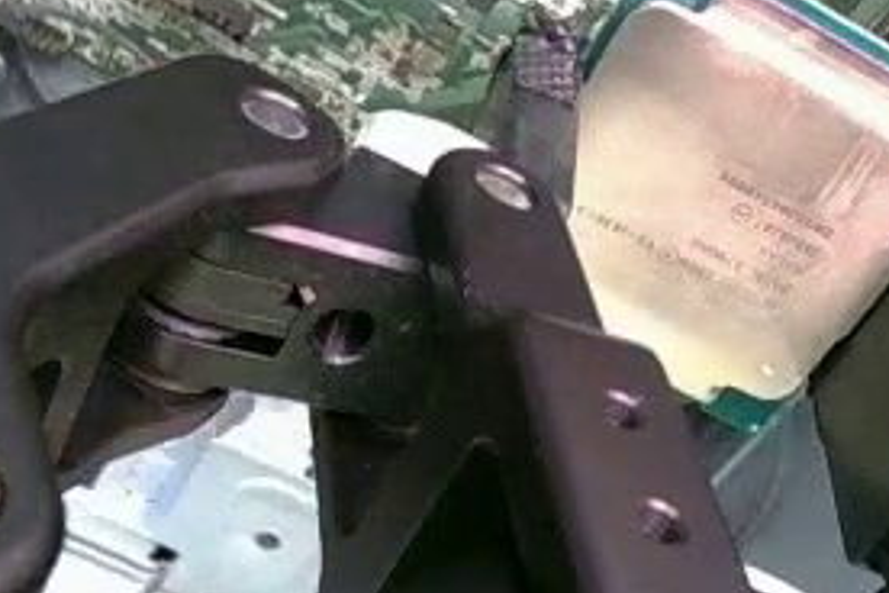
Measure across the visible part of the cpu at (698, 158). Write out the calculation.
True size ~ 4.2 cm
Endpoints: (585, 83), (885, 283)
Size in the image = sqrt((885 - 585)**2 + (283 - 83)**2) = 361 px
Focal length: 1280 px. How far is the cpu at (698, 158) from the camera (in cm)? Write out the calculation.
Distance from the camera = focal length * true size / size in the image = 1280 * 4.2 / 361 = 14.9 cm
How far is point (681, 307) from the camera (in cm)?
15.2
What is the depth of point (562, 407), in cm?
8.3
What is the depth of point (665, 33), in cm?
13.4
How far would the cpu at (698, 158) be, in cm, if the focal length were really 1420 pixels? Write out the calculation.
Distance from the camera = focal length * true size / size in the image = 1420 * 4.2 / 361 = 16.5 cm
